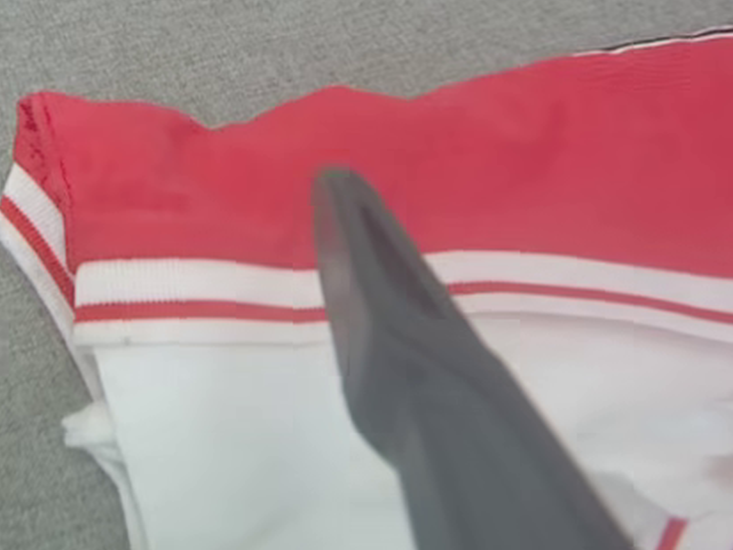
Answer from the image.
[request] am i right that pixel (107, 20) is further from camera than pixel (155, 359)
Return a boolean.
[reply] true
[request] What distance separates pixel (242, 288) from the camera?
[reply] about 7.4 inches
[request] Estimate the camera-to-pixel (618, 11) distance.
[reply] about 11.0 inches
